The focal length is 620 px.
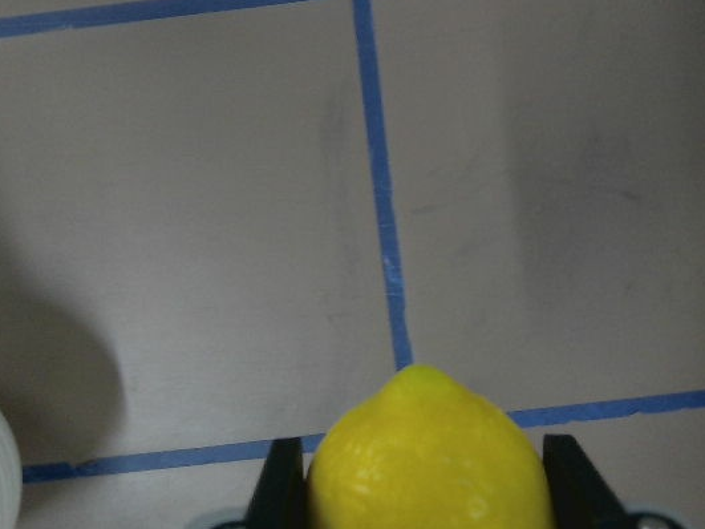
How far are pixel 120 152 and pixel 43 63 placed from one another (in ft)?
0.196

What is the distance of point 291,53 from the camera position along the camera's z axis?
1.038 feet

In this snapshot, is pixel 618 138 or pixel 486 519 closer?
pixel 486 519

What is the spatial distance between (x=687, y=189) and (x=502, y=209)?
9.8cm

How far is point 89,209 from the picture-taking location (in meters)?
0.331

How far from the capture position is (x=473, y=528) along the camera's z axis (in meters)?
0.135

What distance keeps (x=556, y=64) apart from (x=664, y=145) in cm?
7.1

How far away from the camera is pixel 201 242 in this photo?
0.331 metres

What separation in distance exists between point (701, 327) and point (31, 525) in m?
0.386

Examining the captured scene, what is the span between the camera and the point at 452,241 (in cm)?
32.6

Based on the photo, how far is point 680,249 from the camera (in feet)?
1.057

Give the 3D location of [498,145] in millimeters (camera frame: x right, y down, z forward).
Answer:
(76, -62, 319)

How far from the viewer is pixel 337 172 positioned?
32.3 cm

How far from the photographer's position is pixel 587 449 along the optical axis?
0.338 meters

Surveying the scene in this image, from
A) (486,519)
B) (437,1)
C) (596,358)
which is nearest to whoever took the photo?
(486,519)

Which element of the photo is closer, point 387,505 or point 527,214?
point 387,505

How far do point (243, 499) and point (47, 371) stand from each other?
0.128 m

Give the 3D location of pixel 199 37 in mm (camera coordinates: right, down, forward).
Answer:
(-78, -116, 317)

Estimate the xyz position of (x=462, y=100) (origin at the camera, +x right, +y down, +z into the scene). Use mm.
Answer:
(57, -85, 316)

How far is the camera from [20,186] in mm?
331

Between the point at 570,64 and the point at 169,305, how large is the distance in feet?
0.807

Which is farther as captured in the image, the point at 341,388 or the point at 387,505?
the point at 341,388

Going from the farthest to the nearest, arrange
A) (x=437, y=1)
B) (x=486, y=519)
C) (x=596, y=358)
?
(x=596, y=358), (x=437, y=1), (x=486, y=519)
